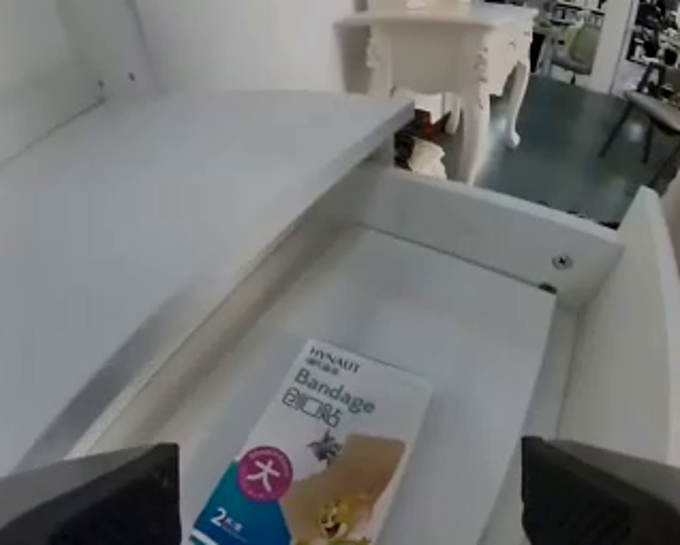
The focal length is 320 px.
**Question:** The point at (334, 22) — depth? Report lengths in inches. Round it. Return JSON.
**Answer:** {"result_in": 35}

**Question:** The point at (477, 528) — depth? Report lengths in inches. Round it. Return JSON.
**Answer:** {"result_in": 5}

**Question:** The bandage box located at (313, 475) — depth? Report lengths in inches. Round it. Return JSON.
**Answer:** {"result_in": 6}

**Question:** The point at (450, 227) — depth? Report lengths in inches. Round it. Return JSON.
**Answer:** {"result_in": 10}

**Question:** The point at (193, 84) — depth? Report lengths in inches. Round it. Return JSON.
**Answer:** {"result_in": 26}

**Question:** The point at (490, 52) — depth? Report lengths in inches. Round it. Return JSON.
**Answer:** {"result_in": 29}

